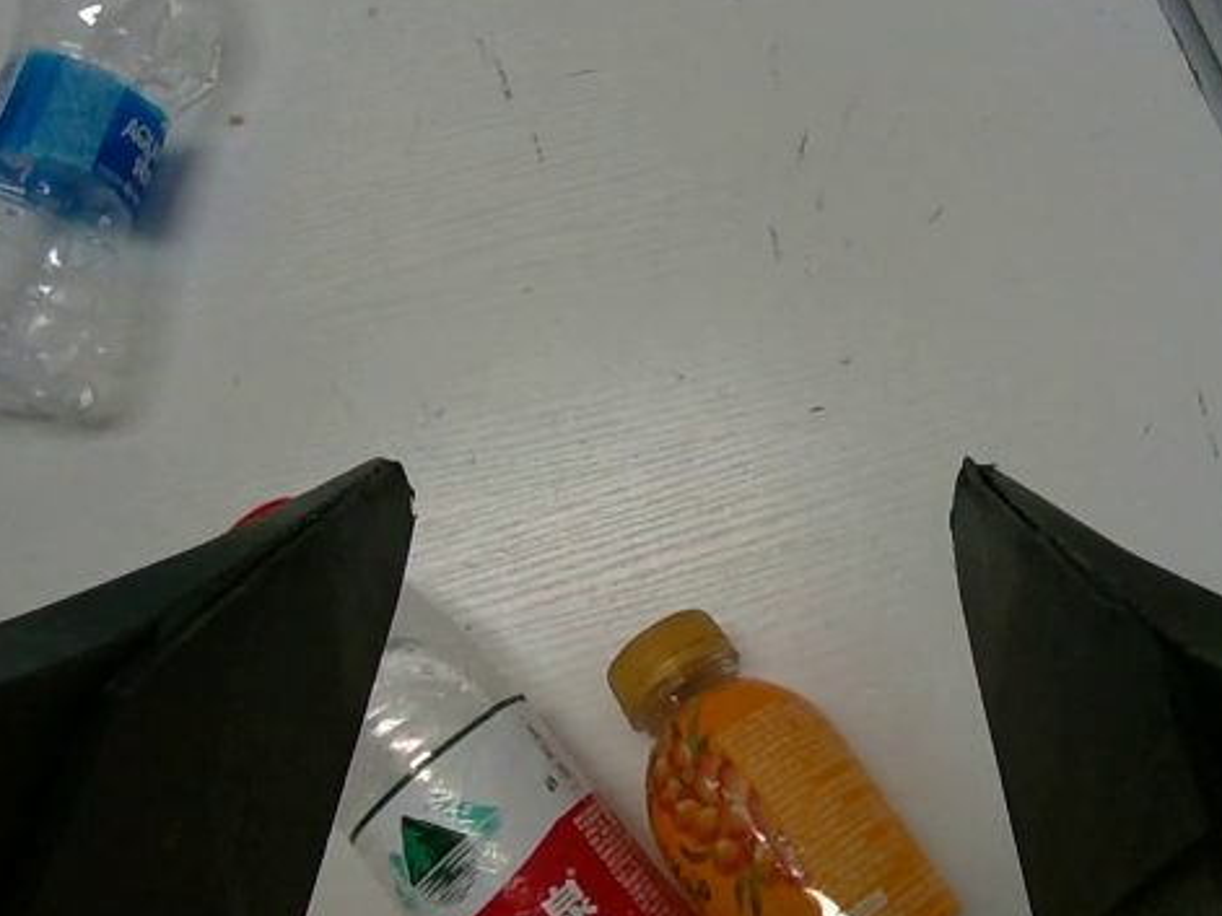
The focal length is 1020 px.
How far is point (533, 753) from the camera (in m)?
0.295
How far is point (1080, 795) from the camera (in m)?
0.101
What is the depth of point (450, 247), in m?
0.397
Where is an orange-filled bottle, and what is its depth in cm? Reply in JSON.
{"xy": [810, 880], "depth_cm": 26.4}
